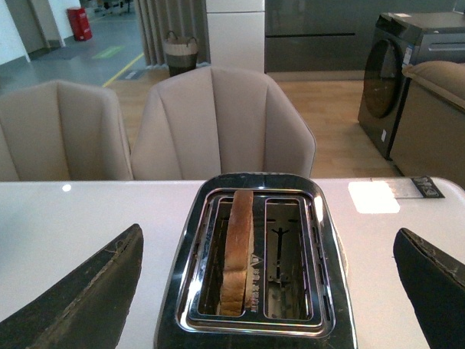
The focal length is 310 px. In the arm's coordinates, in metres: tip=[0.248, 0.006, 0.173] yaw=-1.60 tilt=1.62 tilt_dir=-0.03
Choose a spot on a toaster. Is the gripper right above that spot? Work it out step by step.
Toaster: at (258, 318)
Going straight down, the gripper lands: below the picture
Error right in the picture ≈ -0.001 m
Error up in the picture ≈ 0.072 m
Picture right, in the arm's axes = (cos(yaw), sin(yaw)) = (cos(-1.60), sin(-1.60)) = (-0.029, -1.000)
Picture up, in the arm's axes = (-sin(yaw), cos(yaw)) = (1.000, -0.029)
Move = error right * picture right + error up * picture up = -0.001 * (-0.029, -1.000) + 0.072 * (1.000, -0.029) = (0.072, -0.001) m
New position = tip + move = (0.248, 0.006) + (0.072, -0.001) = (0.320, 0.005) m
Length of the move = sqrt(0.072^2 + (-0.001)^2) = 0.072 m
Lined up (within 0.02 m)? 0.072 >= 0.02, so no
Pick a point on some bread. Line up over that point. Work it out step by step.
Bread: at (237, 249)
Going straight down, the gripper lands: below the picture
Error right in the picture ≈ -0.016 m
Error up in the picture ≈ 0.107 m
Picture right, in the arm's axes = (cos(yaw), sin(yaw)) = (cos(-1.60), sin(-1.60)) = (-0.029, -1.000)
Picture up, in the arm's axes = (-sin(yaw), cos(yaw)) = (1.000, -0.029)
Move = error right * picture right + error up * picture up = -0.016 * (-0.029, -1.000) + 0.107 * (1.000, -0.029) = (0.107, 0.013) m
New position = tip + move = (0.248, 0.006) + (0.107, 0.013) = (0.355, 0.019) m
Length of the move = sqrt(0.107^2 + 0.013^2) = 0.108 m
Lined up to begin with (within 0.02 m)? 0.108 >= 0.02, so no
